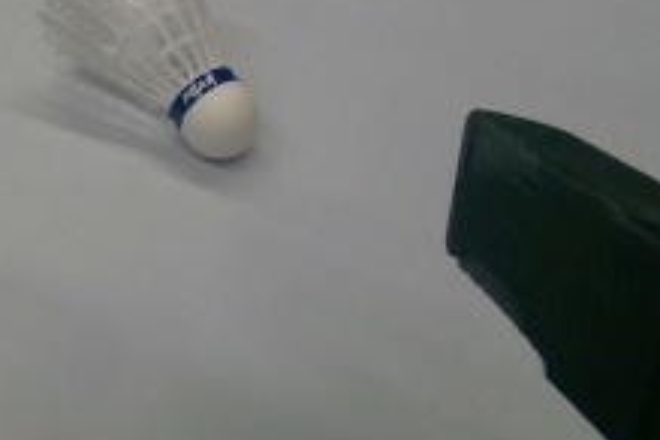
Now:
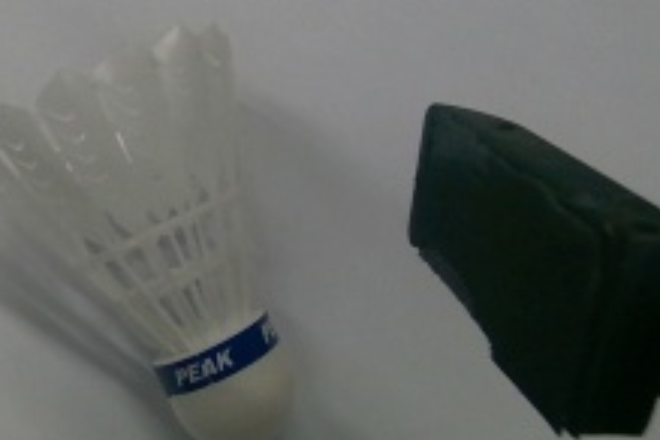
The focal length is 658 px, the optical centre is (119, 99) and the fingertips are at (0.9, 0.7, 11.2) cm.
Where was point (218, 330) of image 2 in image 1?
[201, 71]
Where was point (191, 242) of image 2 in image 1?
[177, 24]
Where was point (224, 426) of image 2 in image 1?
[211, 133]
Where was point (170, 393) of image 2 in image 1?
[177, 120]
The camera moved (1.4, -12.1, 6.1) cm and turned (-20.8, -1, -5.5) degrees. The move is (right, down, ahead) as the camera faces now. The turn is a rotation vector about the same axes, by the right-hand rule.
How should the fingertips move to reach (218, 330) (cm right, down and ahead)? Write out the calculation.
Match in image 1: (201, 71)
Lens distortion: small
Corrected for the turn = (201, 71) rotated by (20.8, 1, 5.5) degrees = (235, -174)
Parallax in y = -174 - 330 = -504 px
Pixels from centre = -174 - 99 = -273 px
Depth = (focal length * move down - pixels from centre * move ahead) / parallax = (658 * (-12.1) - (-273) * 6.1) / (-504) = (-7961.8 - (-1665.3)) / (-504) = -6296.5 / (-504) = 12.5 cm
Right of the camera = (x - centre x) * depth / focal length = (218 - 119) * 12.5 / 658 = 1.9 cm
Down from the camera = (y - centre y) * depth / focal length = (330 - 99) * 12.5 / 658 = 4.4 cm
From the fingertips = (right, down, depth) - fingertips = (1.9, 4.4, 12.5) - (0.9, 0.7, 11.2) = (1.0, 3.7, 1.3) cm
Is that point where the fingertips would close? no
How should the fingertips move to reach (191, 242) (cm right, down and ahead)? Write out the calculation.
Match in image 1: (177, 24)
Lens distortion: small
Corrected for the turn = (177, 24) rotated by (20.8, 1, 5.5) degrees = (216, -233)
Parallax in y = -233 - 242 = -475 px
Pixels from centre = -233 - 99 = -332 px
Depth = (focal length * move down - pixels from centre * move ahead) / parallax = (658 * (-12.1) - (-332) * 6.1) / (-475) = (-7961.8 - (-2025.2)) / (-475) = -5936.6 / (-475) = 12.5 cm
Right of the camera = (x - centre x) * depth / focal length = (191 - 119) * 12.5 / 658 = 1.4 cm
Down from the camera = (y - centre y) * depth / focal length = (242 - 99) * 12.5 / 658 = 2.7 cm
From the fingertips = (right, down, depth) - fingertips = (1.4, 2.7, 12.5) - (0.9, 0.7, 11.2) = (0.5, 2.0, 1.3) cm
Is that point where the fingertips would close? no
